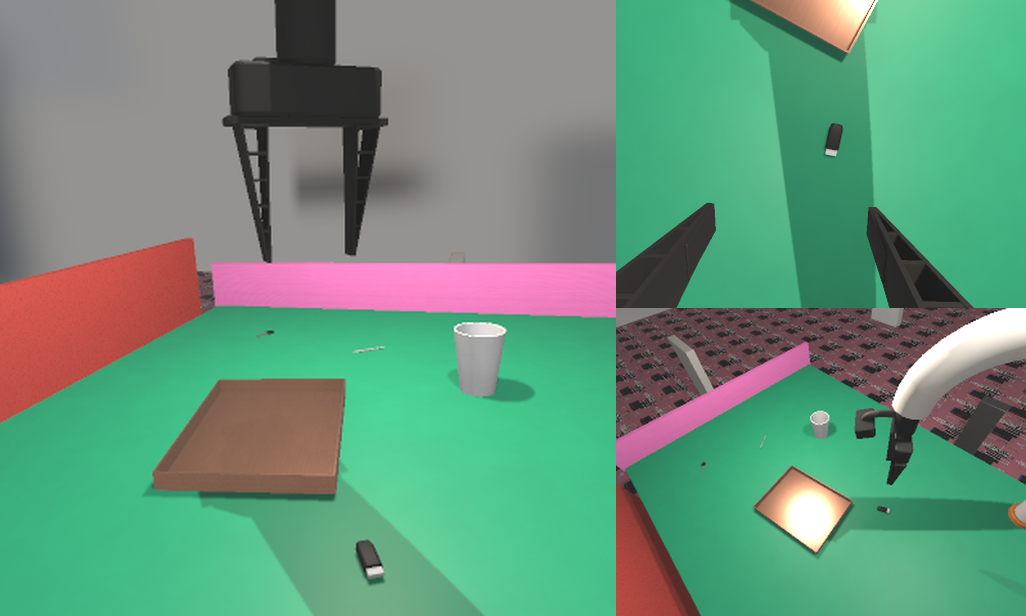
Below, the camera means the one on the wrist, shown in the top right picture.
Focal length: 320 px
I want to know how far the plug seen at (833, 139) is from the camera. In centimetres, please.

43.0 cm.

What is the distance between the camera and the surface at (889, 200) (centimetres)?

46.4 cm.

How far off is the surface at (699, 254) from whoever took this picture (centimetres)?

12.8 cm.

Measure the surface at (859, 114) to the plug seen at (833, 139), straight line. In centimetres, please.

4.8 cm.

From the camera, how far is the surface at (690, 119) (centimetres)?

43.0 cm.

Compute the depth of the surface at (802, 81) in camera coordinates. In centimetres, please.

41.8 cm.

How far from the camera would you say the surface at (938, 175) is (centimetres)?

45.4 cm.

